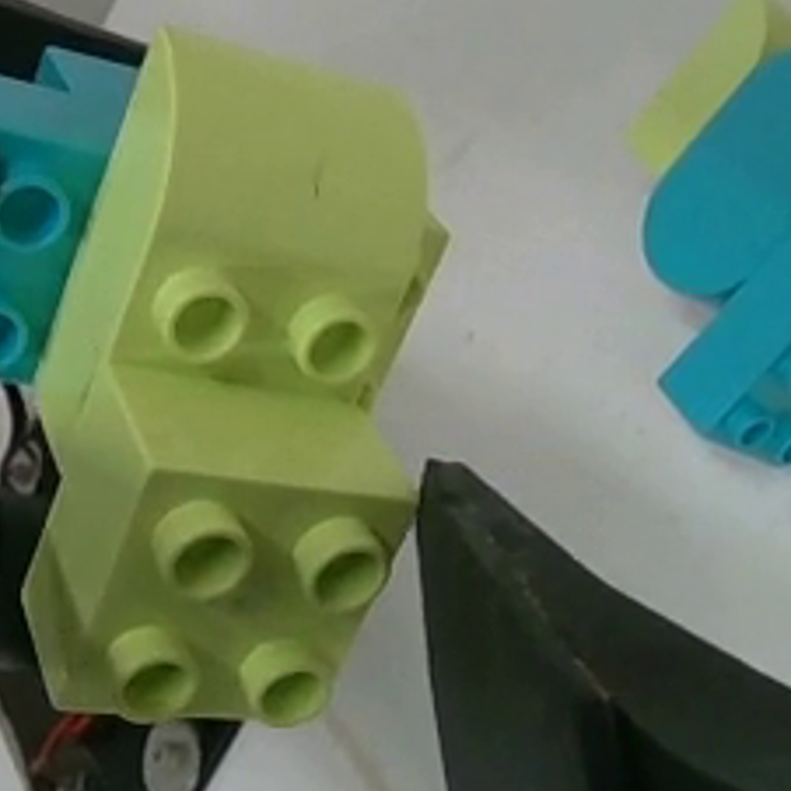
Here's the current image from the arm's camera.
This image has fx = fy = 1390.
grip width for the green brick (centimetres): 3.8
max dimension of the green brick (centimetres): 7.1
